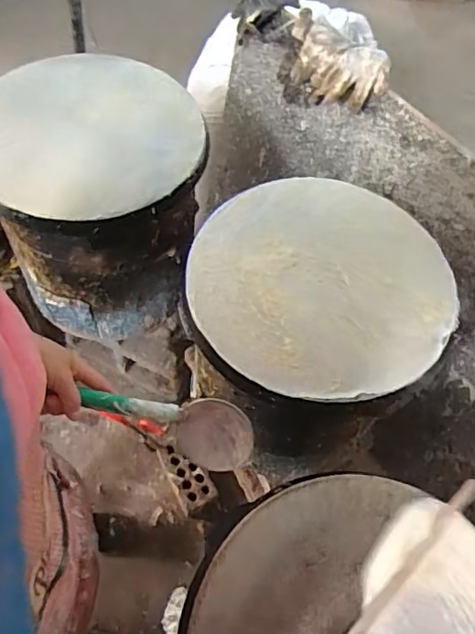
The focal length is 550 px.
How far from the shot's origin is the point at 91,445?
1547mm

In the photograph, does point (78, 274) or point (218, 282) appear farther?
point (78, 274)

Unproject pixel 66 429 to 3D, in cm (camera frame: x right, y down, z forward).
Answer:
(-48.0, 31.5, 156.1)

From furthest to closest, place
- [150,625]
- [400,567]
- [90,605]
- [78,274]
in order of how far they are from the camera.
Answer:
[150,625] → [78,274] → [90,605] → [400,567]

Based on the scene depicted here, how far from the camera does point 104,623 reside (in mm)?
1297

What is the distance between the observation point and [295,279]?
2.618ft

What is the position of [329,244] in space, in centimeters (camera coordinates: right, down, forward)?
(13.6, -10.8, 82.1)

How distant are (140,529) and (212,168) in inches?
38.29

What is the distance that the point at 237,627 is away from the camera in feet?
1.868

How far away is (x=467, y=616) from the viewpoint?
0.592m

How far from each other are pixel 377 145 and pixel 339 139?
10.0 cm

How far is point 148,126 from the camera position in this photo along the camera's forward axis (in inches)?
37.97

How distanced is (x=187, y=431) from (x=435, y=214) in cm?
63.7

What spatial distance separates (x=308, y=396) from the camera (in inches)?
27.98

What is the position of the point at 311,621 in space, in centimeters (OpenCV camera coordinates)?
(7.7, 31.7, 57.6)

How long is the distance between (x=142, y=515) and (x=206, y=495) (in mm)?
190

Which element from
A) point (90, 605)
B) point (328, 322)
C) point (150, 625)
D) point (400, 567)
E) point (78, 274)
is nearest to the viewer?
point (400, 567)

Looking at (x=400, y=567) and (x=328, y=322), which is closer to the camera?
(x=400, y=567)

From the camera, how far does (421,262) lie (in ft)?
2.738

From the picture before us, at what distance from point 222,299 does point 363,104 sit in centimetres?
51.8

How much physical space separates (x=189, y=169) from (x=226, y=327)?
1.006 ft

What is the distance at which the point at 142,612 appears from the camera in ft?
4.309

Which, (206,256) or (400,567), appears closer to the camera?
(400,567)
